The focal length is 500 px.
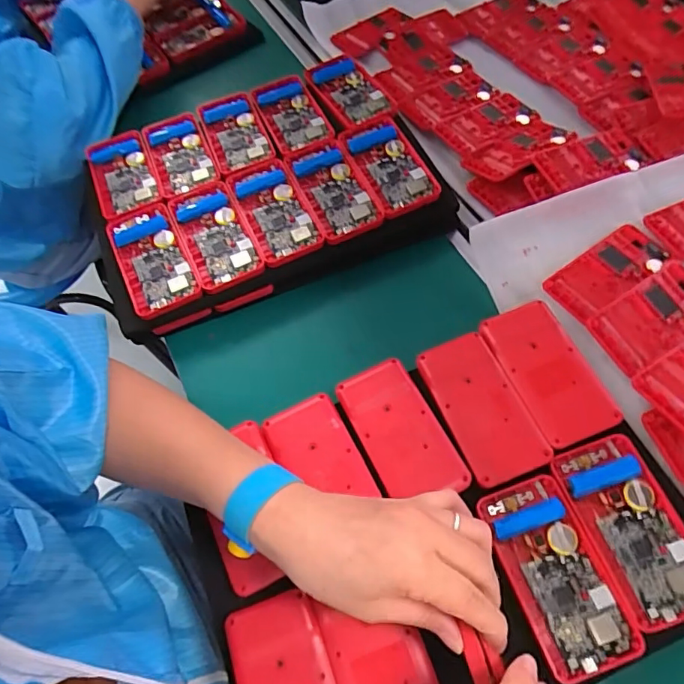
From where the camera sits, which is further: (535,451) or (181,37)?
(181,37)

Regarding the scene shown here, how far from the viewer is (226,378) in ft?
1.573

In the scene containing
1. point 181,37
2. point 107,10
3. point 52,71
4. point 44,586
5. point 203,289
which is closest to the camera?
point 44,586

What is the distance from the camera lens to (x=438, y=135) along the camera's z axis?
571mm

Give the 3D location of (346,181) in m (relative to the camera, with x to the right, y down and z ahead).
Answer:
(0.005, -0.159, 0.500)

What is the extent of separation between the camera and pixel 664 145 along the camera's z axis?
1.749ft

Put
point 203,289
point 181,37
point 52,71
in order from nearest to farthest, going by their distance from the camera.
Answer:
point 203,289, point 52,71, point 181,37

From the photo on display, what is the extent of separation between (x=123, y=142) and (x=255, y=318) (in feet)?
0.815

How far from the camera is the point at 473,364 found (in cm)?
41.7

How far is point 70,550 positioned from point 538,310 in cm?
38.7

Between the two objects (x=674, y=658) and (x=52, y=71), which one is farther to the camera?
(x=52, y=71)

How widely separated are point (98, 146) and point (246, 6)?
34.3 centimetres

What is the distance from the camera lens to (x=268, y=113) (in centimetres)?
54.7

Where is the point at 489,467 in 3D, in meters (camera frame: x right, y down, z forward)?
(0.110, 0.094, 0.377)

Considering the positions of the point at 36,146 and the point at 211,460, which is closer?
the point at 211,460

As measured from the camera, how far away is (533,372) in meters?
0.409

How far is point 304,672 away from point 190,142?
49.7 cm

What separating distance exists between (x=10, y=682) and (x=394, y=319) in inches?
15.35

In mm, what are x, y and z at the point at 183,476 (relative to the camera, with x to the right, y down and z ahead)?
(-104, 88, 331)

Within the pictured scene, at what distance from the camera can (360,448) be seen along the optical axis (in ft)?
1.310

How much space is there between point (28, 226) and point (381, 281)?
55.4 cm

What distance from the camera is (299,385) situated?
0.481m

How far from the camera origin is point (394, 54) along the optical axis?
2.077 feet
